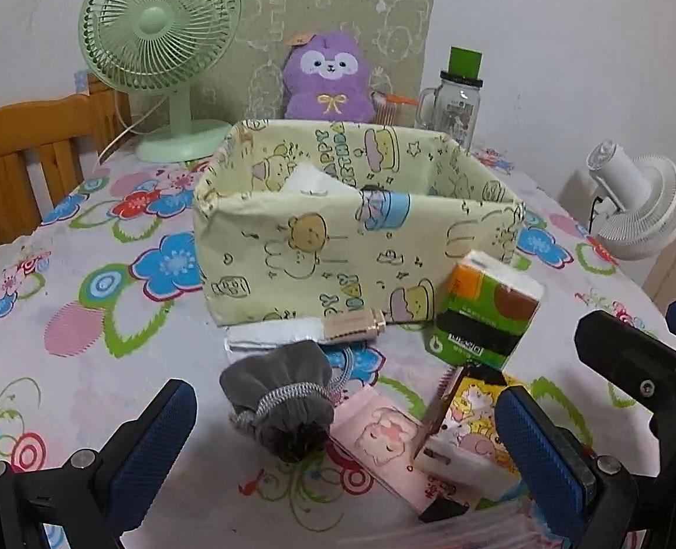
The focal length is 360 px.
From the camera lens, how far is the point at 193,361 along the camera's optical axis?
21.2 centimetres

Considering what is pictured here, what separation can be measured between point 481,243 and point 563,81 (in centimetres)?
72.1

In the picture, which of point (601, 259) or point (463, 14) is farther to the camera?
point (463, 14)

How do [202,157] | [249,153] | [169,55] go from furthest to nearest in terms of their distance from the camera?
[202,157] > [169,55] > [249,153]

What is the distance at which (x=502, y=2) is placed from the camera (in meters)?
0.51

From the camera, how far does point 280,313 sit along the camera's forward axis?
0.23 meters

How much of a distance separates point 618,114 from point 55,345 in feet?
3.77

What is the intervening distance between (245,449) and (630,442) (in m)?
0.26

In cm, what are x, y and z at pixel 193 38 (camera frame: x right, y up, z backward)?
(-17.9, 29.2, -34.9)

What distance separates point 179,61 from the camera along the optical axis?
367 mm

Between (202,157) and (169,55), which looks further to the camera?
(202,157)

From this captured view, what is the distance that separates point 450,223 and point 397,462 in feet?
0.43

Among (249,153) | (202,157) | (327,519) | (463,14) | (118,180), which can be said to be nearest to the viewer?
(327,519)

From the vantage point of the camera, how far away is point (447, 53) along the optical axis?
1.904ft

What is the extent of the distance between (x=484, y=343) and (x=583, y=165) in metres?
0.84

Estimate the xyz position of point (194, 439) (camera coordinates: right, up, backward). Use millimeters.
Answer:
(-78, -89, -171)

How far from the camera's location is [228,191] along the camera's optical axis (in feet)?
0.75

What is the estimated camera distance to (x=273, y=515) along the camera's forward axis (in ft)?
0.47

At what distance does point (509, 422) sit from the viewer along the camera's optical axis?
9.5cm

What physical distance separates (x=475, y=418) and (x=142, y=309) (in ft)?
0.77

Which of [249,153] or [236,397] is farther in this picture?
[249,153]

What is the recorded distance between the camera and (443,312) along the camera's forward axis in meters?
0.21

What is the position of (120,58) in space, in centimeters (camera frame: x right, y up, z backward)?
(-27.2, 27.2, -33.1)
